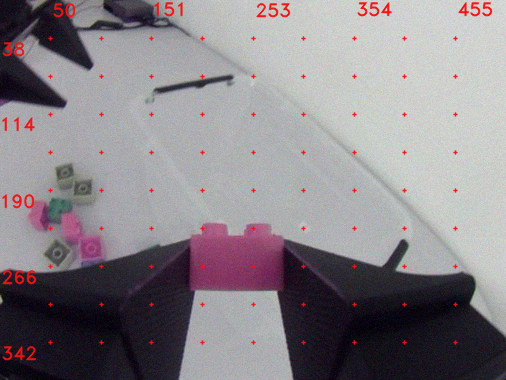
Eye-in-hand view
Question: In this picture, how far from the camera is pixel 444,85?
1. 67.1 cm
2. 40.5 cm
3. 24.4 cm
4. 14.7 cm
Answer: 2.

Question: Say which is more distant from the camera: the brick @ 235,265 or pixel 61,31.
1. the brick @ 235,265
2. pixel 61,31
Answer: 2.

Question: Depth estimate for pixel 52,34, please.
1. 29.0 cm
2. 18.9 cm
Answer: 2.

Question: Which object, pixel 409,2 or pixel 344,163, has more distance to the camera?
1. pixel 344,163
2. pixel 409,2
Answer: 2.

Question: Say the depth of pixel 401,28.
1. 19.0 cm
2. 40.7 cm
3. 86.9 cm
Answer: 2.

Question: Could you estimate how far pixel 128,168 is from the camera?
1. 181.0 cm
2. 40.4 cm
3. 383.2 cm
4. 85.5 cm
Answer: 2.

